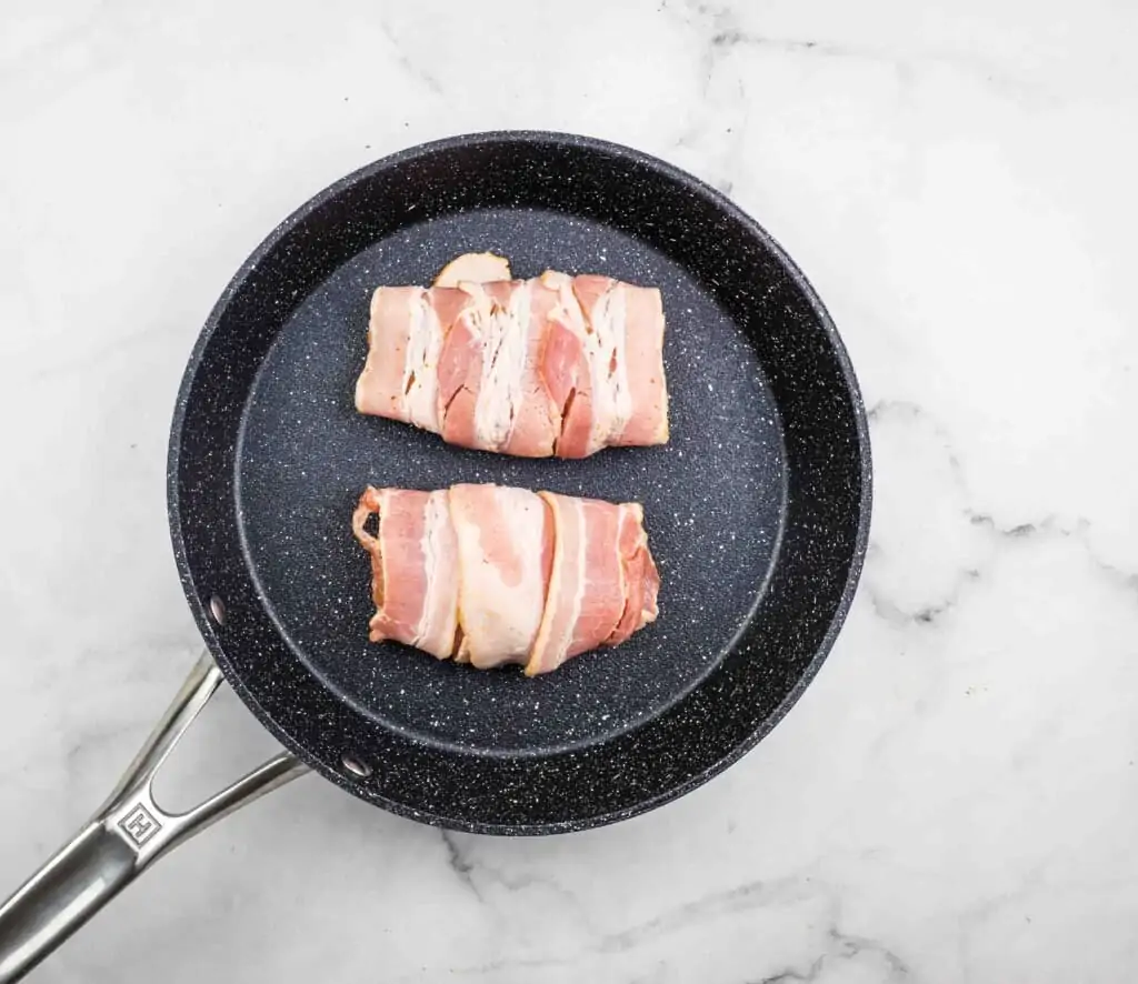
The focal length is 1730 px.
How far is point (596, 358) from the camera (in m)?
0.72
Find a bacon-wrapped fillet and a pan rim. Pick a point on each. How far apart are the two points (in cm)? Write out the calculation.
Bacon-wrapped fillet: at (507, 573), depth: about 70.7 cm
Pan rim: at (701, 192), depth: about 71.0 cm
Difference in the image plane: about 17.6 cm
Depth difference = 71.0 - 70.7 = 0.3 cm
Distance = sqrt(difference in the image plane^2 + depth difference^2) = sqrt(17.6^2 + 0.3^2) = 17.6 cm
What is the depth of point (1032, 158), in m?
0.76
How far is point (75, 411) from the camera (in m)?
0.74
